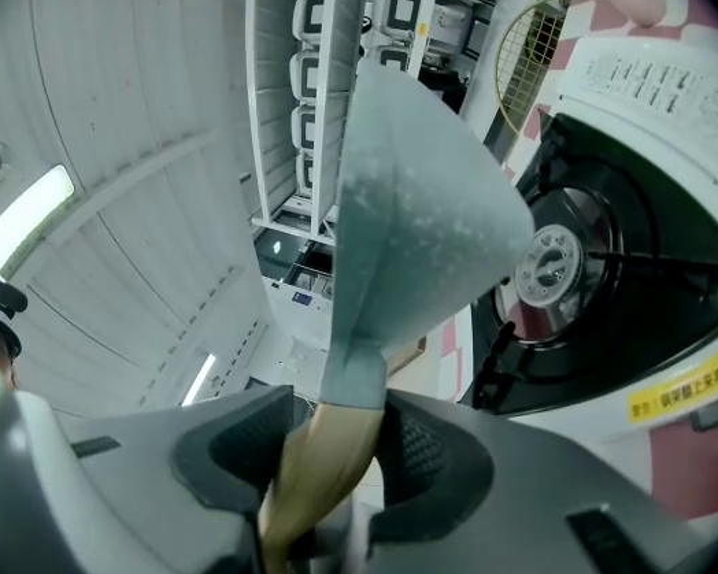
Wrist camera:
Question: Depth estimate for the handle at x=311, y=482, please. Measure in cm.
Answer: about 6.0 cm

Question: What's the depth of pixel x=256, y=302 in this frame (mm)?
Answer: about 3746 mm

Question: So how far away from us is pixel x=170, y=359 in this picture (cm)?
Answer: about 185.4 cm

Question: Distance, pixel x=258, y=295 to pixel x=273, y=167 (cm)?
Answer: about 282.7 cm

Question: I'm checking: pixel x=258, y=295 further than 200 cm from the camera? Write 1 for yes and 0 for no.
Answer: 1

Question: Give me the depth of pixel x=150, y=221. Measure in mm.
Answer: about 1258 mm

